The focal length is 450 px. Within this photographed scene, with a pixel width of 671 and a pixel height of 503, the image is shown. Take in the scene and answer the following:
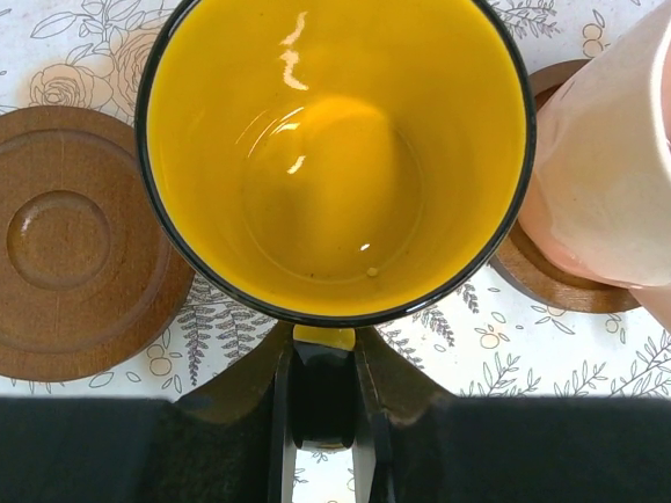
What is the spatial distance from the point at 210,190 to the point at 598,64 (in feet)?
0.384

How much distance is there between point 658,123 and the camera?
10.2 centimetres

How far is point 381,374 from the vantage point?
0.089 m

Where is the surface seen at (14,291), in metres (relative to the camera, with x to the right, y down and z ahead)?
(-0.126, 0.016, 0.174)

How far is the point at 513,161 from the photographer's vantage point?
100 mm

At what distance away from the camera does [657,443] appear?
0.032 metres

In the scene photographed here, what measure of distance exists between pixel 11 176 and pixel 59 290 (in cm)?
4.9

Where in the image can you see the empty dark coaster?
[62, 245]

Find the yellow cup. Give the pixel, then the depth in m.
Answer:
(338,151), 0.167 m

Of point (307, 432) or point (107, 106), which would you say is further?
point (107, 106)

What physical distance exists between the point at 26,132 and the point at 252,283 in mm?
142

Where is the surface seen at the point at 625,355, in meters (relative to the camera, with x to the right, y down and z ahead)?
(0.128, 0.046, 0.196)

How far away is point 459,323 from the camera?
19.2 centimetres

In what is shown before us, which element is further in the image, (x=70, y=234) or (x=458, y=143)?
(x=70, y=234)

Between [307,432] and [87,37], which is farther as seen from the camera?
[87,37]

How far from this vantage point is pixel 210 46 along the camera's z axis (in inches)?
4.26

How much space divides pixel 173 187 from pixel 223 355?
10.4cm

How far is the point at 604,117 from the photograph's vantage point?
119 millimetres

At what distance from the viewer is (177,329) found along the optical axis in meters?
0.185
